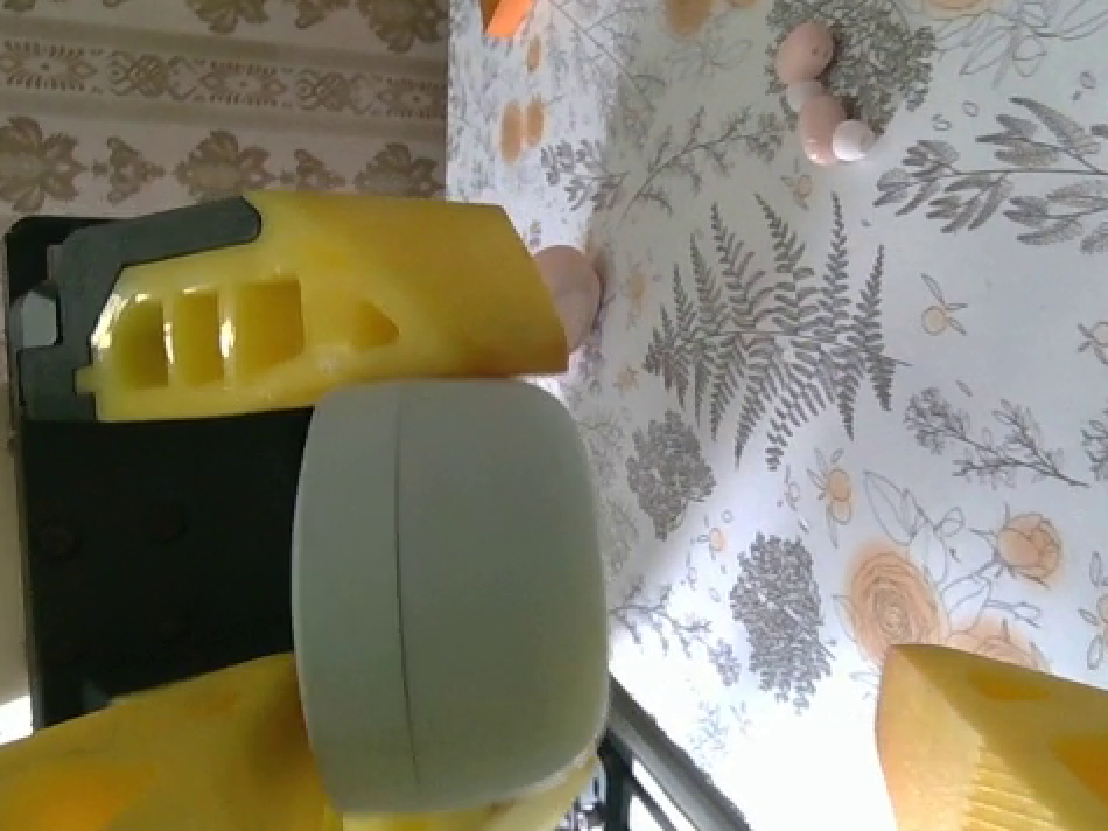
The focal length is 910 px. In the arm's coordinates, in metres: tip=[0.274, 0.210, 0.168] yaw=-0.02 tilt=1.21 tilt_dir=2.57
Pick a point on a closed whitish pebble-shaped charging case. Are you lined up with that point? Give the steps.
Closed whitish pebble-shaped charging case: pixel (451, 591)
Where the gripper would land if lowered vertically: right of the image
Gap right in the image ≈ 0.015 m, after correcting for the viewing angle (in raw pixels, the point is left of the landing spot)
Gap up in the image ≈ 0.014 m
Image right, in the arm's axes = (cos(yaw), sin(yaw)) = (cos(-0.02), sin(-0.02)) = (1.000, -0.020)
Image up, in the arm's axes = (-sin(yaw), cos(yaw)) = (0.020, 1.000)
Move = gap right × image right + gap up × image up = 0.015 × (1.000, -0.020) + 0.014 × (0.020, 1.000) = (0.015, 0.014) m
Goal = tip + move = (0.274, 0.210) + (0.015, 0.014) = (0.289, 0.224) m
Length of the move = √(0.015² + 0.014²) = 0.021 m
Lined up (within 0.02 m)? 0.021 ≥ 0.02, so no
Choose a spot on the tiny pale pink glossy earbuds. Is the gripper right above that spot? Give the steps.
Tiny pale pink glossy earbuds: pixel (822, 113)
Where the gripper would land if lowered vertically: right of the image
Gap right in the image ≈ -0.135 m
Gap up in the image ≈ 0.119 m
Image right, in the arm's axes = (cos(yaw), sin(yaw)) = (cos(-0.02), sin(-0.02)) = (1.000, -0.020)
Image up, in the arm's axes = (-sin(yaw), cos(yaw)) = (0.020, 1.000)
Move = gap right × image right + gap up × image up = -0.135 × (1.000, -0.020) + 0.119 × (0.020, 1.000) = (-0.133, 0.122) m
Goal = tip + move = (0.274, 0.210) + (-0.133, 0.122) = (0.141, 0.332) m
Length of the move = √((-0.133)² + 0.122²) = 0.180 m
Lined up (within 0.02 m)? 0.180 ≥ 0.02, so no
